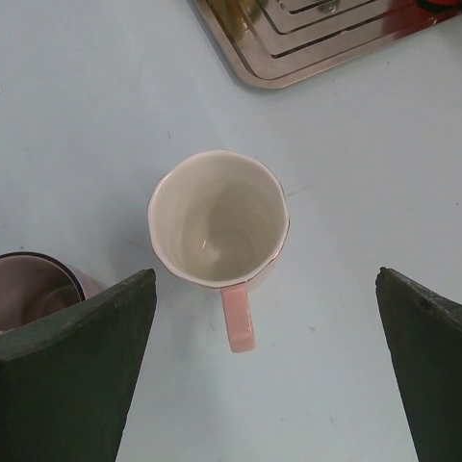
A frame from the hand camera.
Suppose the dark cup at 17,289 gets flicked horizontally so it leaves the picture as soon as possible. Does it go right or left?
left
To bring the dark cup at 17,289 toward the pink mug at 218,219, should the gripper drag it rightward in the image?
yes
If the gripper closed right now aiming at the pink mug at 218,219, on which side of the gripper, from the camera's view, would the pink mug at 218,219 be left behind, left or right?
left
